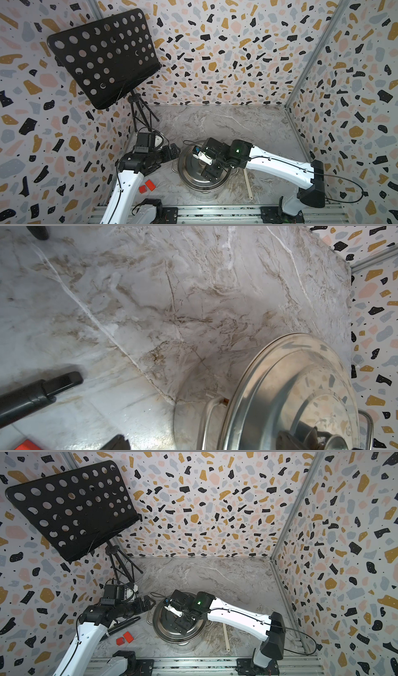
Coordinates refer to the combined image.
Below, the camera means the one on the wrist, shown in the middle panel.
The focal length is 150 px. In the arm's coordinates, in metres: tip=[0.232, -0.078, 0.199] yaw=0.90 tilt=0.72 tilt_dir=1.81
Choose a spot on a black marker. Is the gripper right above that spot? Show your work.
Black marker: pixel (33, 395)
Where the gripper would land: (150, 395)
Offset right in the picture ≈ -0.136 m
Offset up in the picture ≈ 0.015 m
Picture right, in the arm's axes = (cos(yaw), sin(yaw)) = (cos(0.90), sin(0.90)) = (0.622, 0.783)
Picture up, in the arm's axes = (-sin(yaw), cos(yaw)) = (-0.783, 0.622)
Move = offset right × picture right + offset up × picture up = -0.136 × (0.622, 0.783) + 0.015 × (-0.783, 0.622) = (-0.096, -0.097) m
New position = tip + move = (0.232, -0.078) + (-0.096, -0.097) = (0.136, -0.175) m
Distance to move = √((-0.096)² + (-0.097)²) = 0.136 m
Lined up (within 0.02 m)? 0.136 ≥ 0.02, so no
